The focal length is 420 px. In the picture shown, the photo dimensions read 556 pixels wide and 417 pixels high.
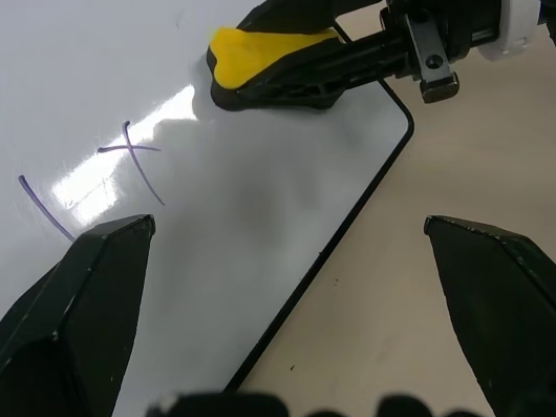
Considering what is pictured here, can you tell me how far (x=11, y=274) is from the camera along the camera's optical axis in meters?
0.140

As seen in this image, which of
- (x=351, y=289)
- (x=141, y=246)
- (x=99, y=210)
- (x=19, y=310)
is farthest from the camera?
(x=351, y=289)

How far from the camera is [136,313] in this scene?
0.300 feet

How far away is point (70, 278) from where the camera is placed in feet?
0.216

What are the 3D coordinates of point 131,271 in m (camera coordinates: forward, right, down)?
(0.087, -0.031, 0.013)

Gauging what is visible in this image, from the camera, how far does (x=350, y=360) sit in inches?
7.39

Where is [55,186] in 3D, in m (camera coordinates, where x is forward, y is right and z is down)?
(0.153, -0.085, -0.008)

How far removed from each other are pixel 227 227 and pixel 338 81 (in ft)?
0.260

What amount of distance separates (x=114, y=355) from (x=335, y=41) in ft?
0.471

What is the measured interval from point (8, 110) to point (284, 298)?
0.139 m

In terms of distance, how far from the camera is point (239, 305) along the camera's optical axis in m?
0.182

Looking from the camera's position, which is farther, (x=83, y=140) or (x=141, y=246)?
(x=83, y=140)

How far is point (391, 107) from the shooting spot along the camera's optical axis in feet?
0.854

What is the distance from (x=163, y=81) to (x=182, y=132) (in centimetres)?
2.6

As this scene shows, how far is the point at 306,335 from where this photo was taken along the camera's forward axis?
0.628ft

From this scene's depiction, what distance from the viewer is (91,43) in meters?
0.172

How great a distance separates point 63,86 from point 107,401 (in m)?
0.135

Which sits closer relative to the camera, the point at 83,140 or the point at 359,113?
the point at 83,140

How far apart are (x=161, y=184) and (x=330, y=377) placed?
111 millimetres

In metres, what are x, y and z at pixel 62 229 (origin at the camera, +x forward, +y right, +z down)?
(0.151, -0.080, 0.008)

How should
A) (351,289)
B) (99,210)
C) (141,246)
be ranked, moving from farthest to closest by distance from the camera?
1. (351,289)
2. (99,210)
3. (141,246)

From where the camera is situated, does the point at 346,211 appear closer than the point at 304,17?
No

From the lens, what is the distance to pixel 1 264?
139mm
